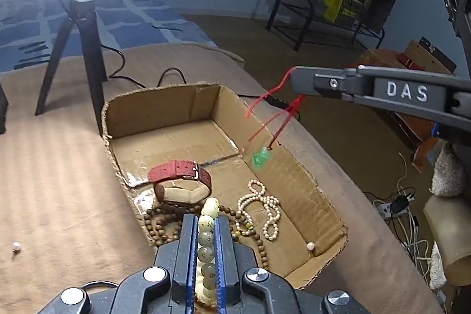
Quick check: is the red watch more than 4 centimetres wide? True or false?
true

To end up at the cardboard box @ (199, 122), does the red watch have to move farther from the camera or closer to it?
farther

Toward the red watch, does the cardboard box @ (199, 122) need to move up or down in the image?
down

